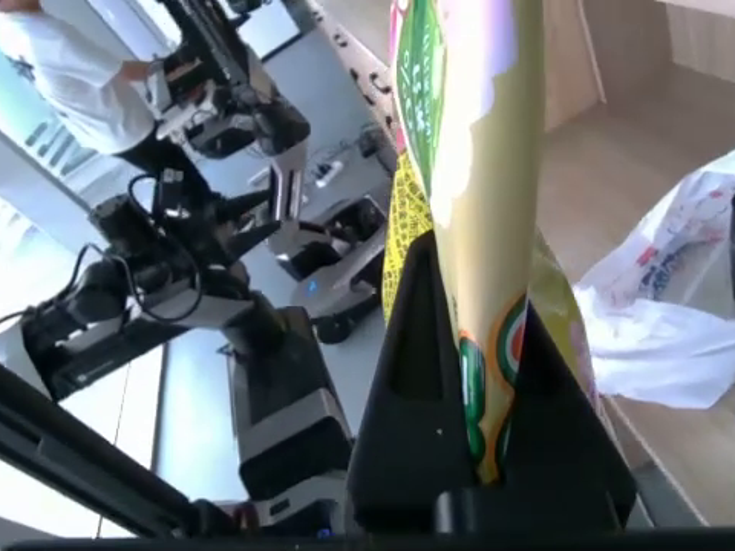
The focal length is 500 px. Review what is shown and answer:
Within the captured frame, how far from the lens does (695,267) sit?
0.595 m

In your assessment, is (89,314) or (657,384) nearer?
(657,384)

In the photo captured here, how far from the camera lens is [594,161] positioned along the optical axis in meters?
0.821

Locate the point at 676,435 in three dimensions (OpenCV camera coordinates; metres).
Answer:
(0.321, 0.167, 0.493)

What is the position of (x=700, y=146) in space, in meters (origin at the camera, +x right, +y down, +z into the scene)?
(0.507, -0.197, 0.715)

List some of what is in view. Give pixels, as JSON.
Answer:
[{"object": "pouch", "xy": [478, 169]}]

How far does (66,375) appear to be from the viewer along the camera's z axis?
74.6cm

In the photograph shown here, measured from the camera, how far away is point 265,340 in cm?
78.7

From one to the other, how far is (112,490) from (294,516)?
21.7 cm

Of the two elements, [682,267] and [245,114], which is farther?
[245,114]

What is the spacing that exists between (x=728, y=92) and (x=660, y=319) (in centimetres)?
53.2

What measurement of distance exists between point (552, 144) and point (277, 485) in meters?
0.737

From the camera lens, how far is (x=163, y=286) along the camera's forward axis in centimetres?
69.3

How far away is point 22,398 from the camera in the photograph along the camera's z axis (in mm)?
362

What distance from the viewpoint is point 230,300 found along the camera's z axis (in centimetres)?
72.5

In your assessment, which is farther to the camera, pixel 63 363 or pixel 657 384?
pixel 63 363

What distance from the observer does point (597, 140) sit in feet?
2.797
